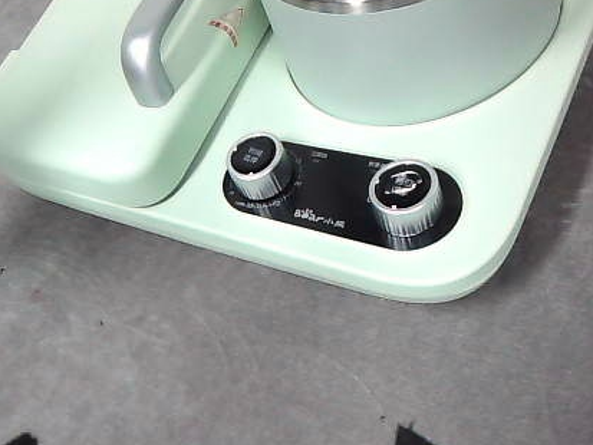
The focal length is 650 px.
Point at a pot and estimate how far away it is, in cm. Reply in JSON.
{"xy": [407, 48], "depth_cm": 30.5}
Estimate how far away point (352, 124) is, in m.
0.366
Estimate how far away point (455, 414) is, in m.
0.330
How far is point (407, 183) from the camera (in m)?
0.315
